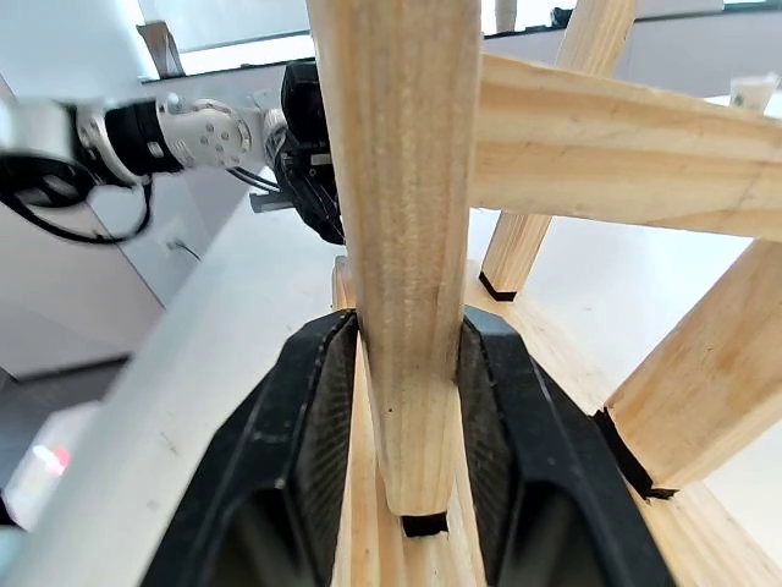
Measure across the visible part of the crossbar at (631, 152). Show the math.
Actual span ~ 3.2 cm
Edges: (623, 222), (640, 87)
Apparent span = sqrt((640 - 623)**2 + (222 - 87)**2) = 136 px
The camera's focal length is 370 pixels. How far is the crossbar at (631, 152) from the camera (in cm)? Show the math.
Depth = focal length * actual span / apparent span = 370 * 3.2 / 136 = 8.7 cm
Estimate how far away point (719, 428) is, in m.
0.145
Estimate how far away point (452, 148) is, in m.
0.069
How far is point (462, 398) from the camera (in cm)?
8.8
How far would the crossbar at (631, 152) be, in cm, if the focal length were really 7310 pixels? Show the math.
Depth = focal length * actual span / apparent span = 7310 * 3.2 / 136 = 172.0 cm
